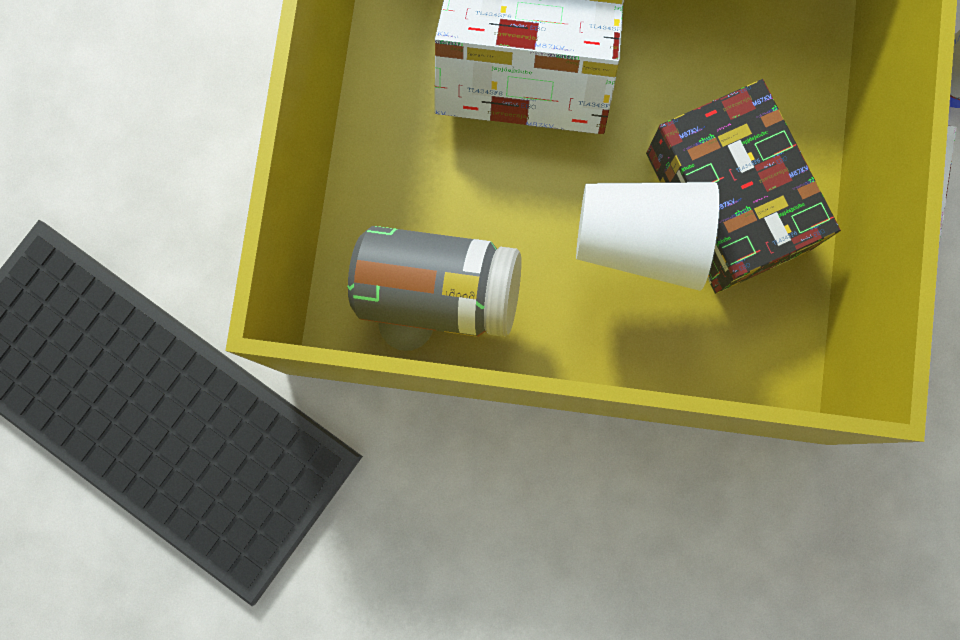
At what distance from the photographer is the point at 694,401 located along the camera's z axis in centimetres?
57.9

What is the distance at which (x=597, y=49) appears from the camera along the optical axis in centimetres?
68.5

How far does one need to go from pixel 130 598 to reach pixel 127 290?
224 mm

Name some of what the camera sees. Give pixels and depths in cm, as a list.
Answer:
- keyboard [159,416]: 73.7 cm
- cup [651,229]: 63.9 cm

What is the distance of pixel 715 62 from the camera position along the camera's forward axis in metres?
0.779

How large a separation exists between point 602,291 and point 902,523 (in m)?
0.272

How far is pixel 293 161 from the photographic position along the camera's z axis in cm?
65.8

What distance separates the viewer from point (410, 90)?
0.780 metres

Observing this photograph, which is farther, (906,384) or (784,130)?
(784,130)

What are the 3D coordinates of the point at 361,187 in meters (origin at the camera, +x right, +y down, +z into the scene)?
(-0.090, -0.100, 0.771)

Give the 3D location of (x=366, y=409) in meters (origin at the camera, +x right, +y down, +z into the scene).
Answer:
(-0.084, 0.066, 0.752)

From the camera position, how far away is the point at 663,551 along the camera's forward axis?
2.409 ft

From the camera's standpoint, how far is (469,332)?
67.5 cm

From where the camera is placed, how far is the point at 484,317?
0.665 m

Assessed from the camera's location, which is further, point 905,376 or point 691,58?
point 691,58

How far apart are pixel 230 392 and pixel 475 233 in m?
0.214

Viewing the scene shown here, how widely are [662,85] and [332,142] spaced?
0.836ft
